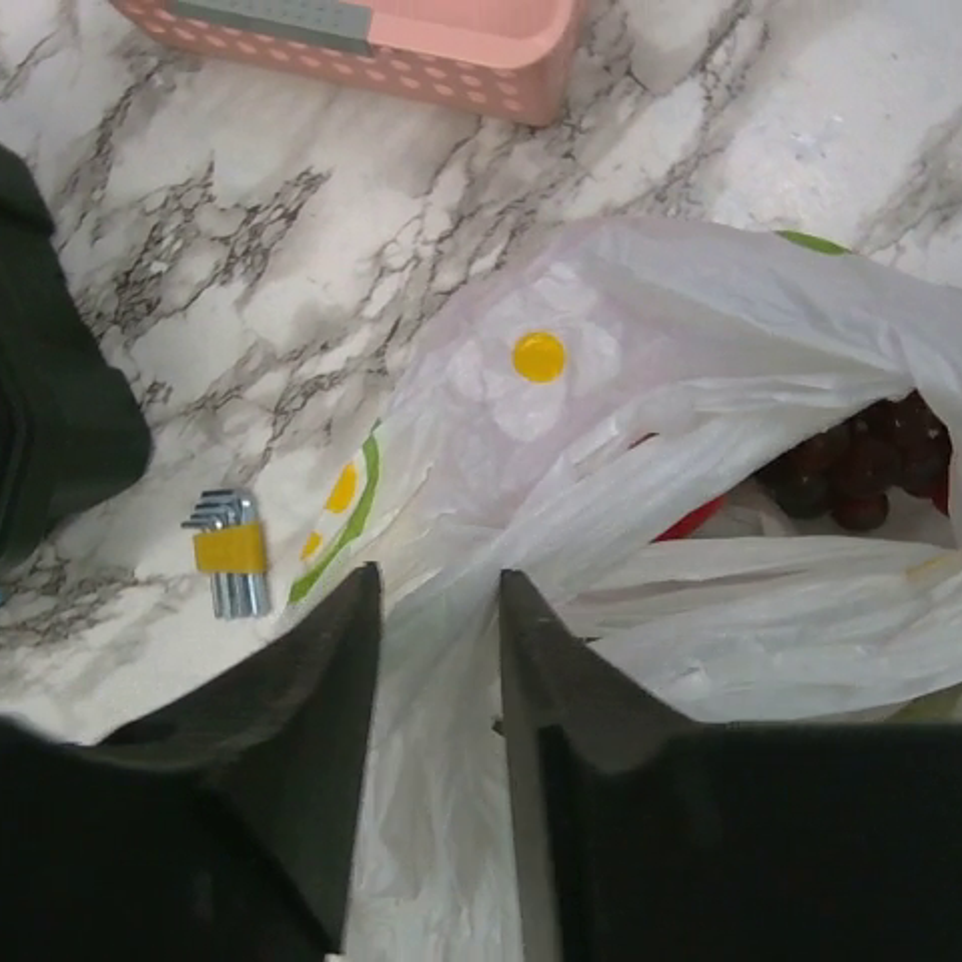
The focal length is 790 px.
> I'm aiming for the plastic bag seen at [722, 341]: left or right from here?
The plastic bag seen at [722, 341]? right.
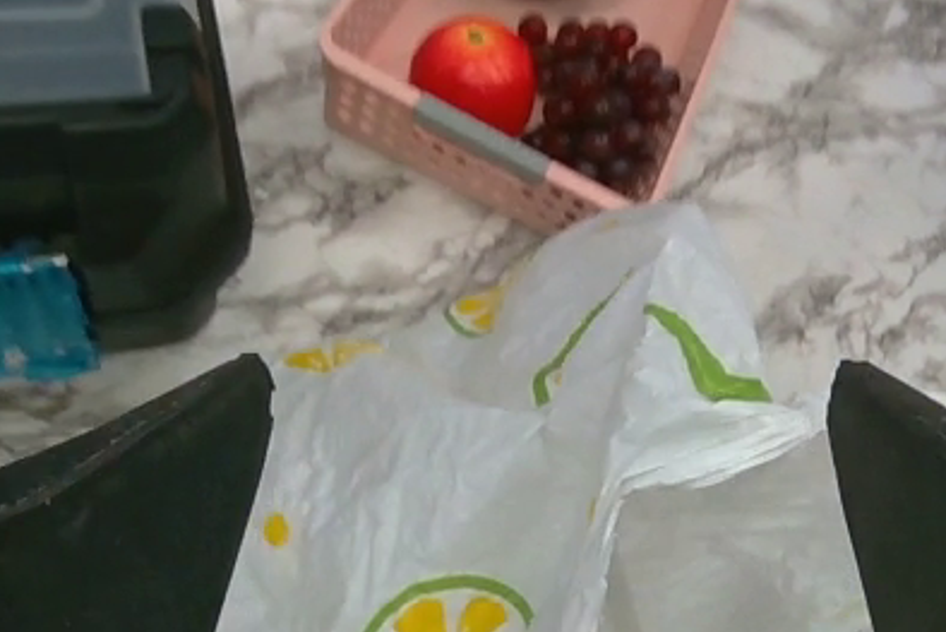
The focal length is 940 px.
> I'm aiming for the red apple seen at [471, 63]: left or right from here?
The red apple seen at [471, 63]? left.
